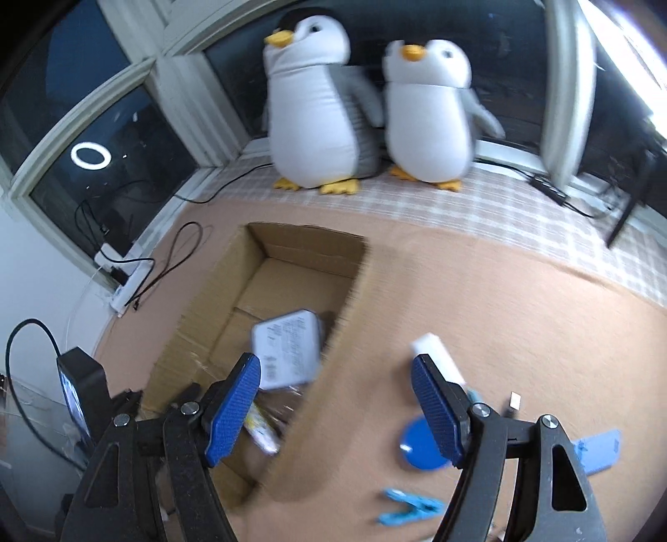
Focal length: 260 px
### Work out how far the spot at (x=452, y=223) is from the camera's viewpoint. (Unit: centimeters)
Estimated at 28.4 cm.

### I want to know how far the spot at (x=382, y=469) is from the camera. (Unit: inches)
The camera is 6.9 in from the spot at (x=382, y=469).

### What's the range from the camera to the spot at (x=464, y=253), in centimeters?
Estimated at 25.8 cm.

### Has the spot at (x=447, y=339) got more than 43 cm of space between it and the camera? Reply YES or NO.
NO

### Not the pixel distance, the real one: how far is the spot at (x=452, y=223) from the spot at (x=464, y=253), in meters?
They're about 0.049 m apart.

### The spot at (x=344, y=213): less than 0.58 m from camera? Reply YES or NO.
YES

